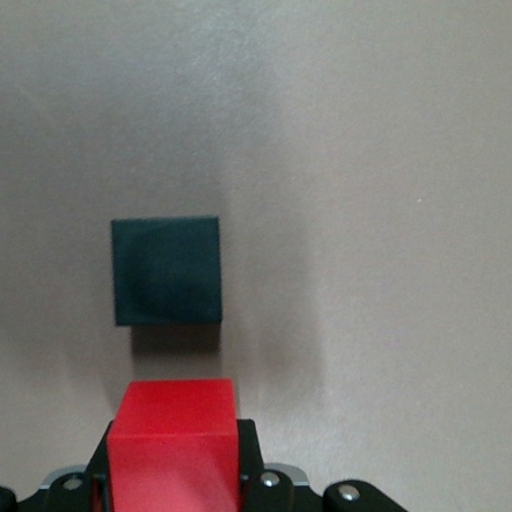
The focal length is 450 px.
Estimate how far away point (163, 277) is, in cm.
14.4
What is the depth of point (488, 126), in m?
0.178
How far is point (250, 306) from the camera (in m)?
0.180
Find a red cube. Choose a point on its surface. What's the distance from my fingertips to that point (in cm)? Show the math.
Where the fingertips would meet: at (181, 443), depth ≈ 16.4 cm
Red cube: at (175, 458), depth ≈ 11.9 cm
Forward = object depth − fingertip depth = 11.9 − 16.4 = -4.5 cm
Right of the fingertips ≈ 0.1 cm
Down from the fingertips ≈ -1.2 cm
Total distance = √(forward² + right² + down²) = √((-4.5)² + 0.1² + (-1.2)²) = 4.7 cm
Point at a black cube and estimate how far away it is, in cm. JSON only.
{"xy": [166, 270], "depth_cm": 14.3}
